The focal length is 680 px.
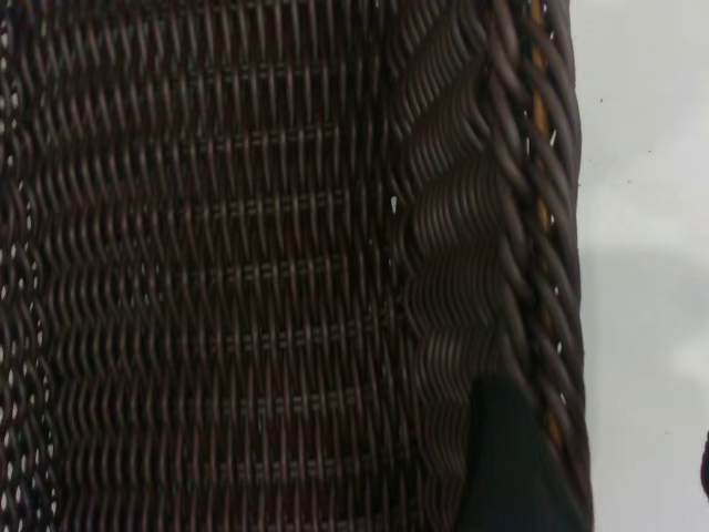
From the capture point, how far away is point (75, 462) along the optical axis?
246 millimetres

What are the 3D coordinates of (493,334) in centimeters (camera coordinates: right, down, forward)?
(3.0, 1.4, 15.7)

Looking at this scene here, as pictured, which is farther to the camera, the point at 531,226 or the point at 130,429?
the point at 130,429

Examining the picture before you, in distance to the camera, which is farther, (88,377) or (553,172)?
(88,377)

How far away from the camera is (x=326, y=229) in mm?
235

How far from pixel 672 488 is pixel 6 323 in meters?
0.234

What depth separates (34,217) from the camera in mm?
248

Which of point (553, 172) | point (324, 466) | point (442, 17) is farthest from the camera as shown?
point (324, 466)

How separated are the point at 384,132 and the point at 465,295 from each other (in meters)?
0.082

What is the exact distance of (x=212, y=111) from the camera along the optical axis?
242 mm

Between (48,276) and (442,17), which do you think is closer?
(442,17)

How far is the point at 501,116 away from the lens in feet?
0.500

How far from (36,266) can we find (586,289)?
7.74 inches

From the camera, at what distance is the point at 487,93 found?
158 mm

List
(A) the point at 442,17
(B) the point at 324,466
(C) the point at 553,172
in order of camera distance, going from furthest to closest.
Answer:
1. (B) the point at 324,466
2. (A) the point at 442,17
3. (C) the point at 553,172

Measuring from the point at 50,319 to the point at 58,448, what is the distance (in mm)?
46

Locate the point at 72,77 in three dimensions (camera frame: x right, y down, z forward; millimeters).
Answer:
(-105, -72, 249)

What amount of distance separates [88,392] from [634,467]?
0.634 feet

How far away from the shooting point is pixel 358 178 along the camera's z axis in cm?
23.5

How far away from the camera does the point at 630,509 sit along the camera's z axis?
232 millimetres

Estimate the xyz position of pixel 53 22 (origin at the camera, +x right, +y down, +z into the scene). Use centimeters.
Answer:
(-11.3, -9.2, 25.1)

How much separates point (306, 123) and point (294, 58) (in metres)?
0.024

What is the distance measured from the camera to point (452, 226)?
0.187 metres
